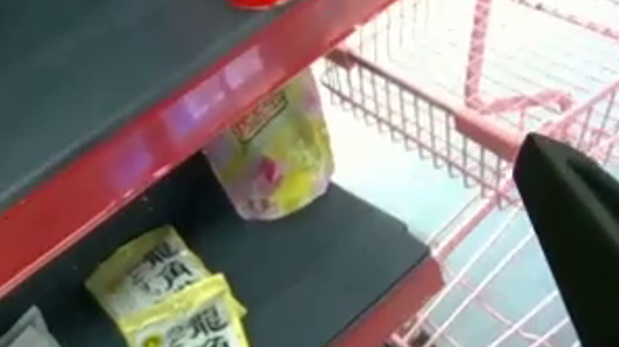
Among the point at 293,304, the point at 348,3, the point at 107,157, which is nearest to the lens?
the point at 107,157

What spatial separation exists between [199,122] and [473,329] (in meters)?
0.95

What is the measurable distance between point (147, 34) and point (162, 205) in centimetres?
45.1

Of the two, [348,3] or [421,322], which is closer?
[348,3]

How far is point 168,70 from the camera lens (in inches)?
17.65

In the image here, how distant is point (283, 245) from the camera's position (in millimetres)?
875

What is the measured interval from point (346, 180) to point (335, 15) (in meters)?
1.08

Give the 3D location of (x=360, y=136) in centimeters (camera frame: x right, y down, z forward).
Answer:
(11.2, -8.3, 164.4)

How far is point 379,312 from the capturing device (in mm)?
808

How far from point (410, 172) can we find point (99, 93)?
1168 millimetres

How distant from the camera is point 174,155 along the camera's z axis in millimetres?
450

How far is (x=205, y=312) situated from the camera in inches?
31.36

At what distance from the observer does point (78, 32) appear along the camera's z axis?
516 millimetres

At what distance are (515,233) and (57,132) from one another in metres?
1.14

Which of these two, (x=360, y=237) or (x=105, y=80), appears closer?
(x=105, y=80)

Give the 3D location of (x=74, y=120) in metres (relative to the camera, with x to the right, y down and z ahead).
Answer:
(-0.153, -0.035, 0.435)

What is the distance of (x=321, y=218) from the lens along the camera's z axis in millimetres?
894

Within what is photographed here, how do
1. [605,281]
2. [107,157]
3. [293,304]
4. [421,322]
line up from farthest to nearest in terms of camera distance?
[421,322]
[293,304]
[107,157]
[605,281]

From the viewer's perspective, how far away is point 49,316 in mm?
850

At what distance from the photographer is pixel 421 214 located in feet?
4.90

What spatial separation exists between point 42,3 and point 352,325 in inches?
18.68

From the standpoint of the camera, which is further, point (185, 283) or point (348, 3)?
point (185, 283)

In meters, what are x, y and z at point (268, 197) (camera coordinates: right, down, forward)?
(-0.054, 0.031, 0.880)
